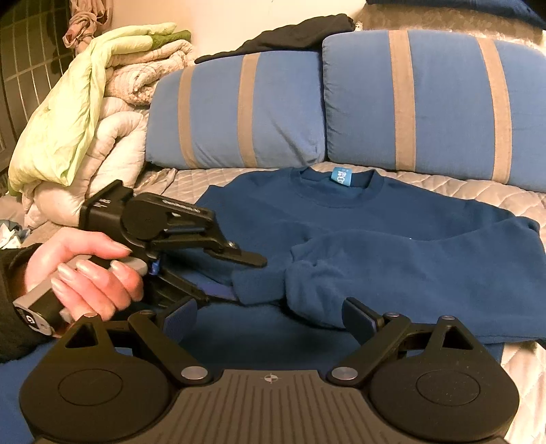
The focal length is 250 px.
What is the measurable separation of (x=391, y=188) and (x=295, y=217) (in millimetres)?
185

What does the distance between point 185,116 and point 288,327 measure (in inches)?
25.87

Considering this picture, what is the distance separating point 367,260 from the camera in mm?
262

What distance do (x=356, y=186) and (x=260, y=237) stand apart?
0.751ft

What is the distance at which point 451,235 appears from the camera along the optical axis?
27.6 cm

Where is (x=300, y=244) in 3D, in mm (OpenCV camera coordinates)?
(37, 7, 322)

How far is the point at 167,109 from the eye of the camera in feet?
2.177

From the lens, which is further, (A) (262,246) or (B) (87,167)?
(B) (87,167)

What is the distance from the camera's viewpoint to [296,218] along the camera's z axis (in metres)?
0.390

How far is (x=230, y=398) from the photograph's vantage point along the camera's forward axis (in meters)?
0.048

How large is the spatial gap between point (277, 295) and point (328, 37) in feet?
1.900

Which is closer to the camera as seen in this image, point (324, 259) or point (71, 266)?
point (71, 266)

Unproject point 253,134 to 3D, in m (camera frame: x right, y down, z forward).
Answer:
(-0.043, -0.258, 0.595)

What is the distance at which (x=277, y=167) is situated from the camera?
24.58 inches

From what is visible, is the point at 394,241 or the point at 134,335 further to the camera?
the point at 394,241

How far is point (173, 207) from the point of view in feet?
0.721

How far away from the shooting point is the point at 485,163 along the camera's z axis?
0.356m

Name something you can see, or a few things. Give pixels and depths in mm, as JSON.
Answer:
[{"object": "navy fleece sweatshirt", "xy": [375, 219], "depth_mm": 361}]
